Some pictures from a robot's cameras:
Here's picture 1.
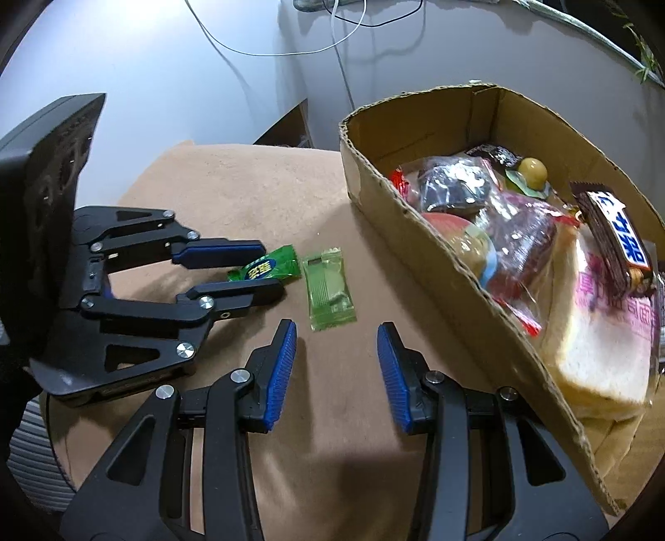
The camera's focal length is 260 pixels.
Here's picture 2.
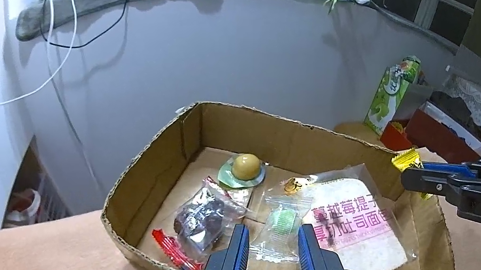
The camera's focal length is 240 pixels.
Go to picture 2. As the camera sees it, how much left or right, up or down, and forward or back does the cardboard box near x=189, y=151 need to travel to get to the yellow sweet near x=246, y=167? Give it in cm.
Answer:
Right 6.4 cm / down 1.8 cm / back 1.2 cm.
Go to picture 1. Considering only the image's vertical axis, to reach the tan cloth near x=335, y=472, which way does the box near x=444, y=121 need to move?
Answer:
Down.
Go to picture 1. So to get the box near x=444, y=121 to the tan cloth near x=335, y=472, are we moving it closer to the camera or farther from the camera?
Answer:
Closer.
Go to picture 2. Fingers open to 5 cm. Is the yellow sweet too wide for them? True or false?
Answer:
False.
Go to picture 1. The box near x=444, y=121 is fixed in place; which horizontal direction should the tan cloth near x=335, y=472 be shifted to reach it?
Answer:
Right.
